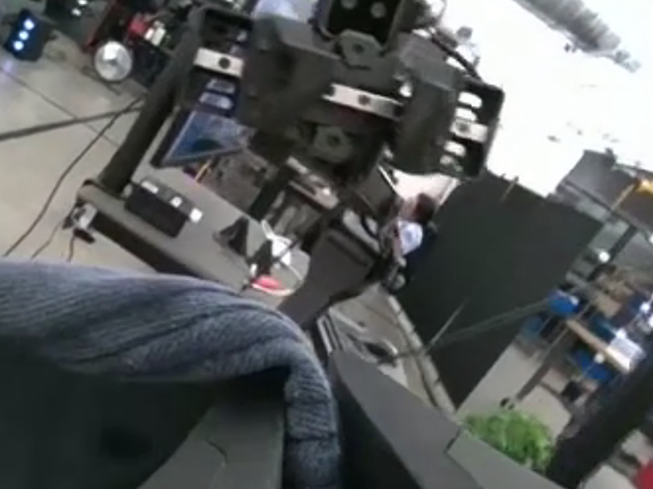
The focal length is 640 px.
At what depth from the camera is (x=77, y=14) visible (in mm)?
5306

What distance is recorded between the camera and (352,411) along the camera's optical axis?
0.086 m

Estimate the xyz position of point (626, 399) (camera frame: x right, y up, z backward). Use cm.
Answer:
(31.4, -16.5, -71.9)

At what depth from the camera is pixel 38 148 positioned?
4.339m

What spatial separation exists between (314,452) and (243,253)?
1225mm

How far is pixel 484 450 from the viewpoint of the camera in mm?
72

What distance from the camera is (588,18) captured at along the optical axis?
4.598 metres

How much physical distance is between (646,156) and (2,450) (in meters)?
5.495

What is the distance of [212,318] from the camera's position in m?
0.094

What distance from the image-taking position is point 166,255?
3.594 ft

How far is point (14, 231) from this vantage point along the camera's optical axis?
10.013 feet

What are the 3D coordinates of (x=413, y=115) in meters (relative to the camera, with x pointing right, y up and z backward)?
(0.045, 0.069, -0.355)

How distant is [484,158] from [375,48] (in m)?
0.092

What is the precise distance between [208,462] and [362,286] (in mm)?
665

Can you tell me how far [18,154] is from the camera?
13.079 feet

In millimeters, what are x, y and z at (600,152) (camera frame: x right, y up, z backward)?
(2043, 689, -5170)

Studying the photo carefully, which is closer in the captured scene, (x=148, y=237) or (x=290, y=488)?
(x=290, y=488)

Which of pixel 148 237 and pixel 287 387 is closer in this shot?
pixel 287 387

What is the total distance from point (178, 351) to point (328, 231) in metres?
0.647

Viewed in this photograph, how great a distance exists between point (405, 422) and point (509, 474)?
0.049 feet
